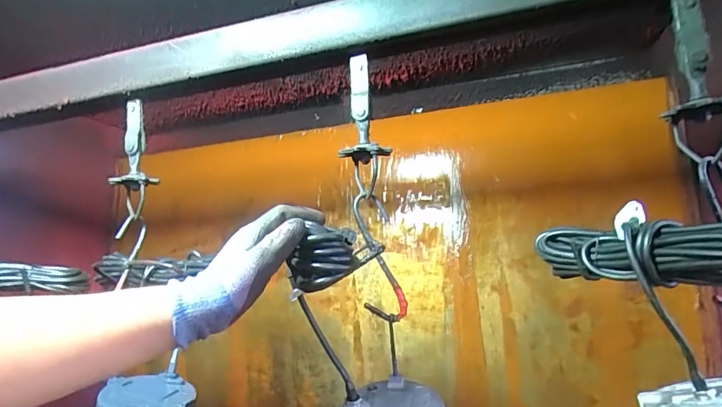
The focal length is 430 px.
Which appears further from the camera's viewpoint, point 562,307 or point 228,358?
point 228,358

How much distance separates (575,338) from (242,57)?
1.091 metres

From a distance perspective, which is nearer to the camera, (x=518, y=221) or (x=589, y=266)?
(x=589, y=266)

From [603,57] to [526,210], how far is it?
51.2 cm

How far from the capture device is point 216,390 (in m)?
1.455

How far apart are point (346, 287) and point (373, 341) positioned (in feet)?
0.612

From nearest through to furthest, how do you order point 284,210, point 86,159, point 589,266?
point 284,210
point 589,266
point 86,159

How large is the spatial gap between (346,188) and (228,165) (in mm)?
443

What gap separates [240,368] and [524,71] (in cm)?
133.3

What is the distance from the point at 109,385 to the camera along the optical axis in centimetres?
65.4

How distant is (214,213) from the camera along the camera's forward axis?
1.538 meters

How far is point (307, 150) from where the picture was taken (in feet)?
4.840

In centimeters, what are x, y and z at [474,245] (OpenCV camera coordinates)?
(33.9, 12.5, 128.6)

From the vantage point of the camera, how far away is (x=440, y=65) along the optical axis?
4.396ft

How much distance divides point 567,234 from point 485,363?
81.1cm

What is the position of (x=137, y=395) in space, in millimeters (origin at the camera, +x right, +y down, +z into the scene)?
(-331, 284, 640)

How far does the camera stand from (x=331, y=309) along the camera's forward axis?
1.405 m

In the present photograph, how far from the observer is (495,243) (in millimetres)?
1276

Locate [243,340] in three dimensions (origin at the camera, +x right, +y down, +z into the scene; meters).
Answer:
(-0.392, 0.456, 1.441)

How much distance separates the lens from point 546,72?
4.458 feet

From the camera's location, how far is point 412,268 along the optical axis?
1.324 meters

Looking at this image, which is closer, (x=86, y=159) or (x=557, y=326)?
(x=557, y=326)

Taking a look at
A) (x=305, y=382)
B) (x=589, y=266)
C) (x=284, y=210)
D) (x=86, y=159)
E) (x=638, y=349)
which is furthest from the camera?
(x=86, y=159)
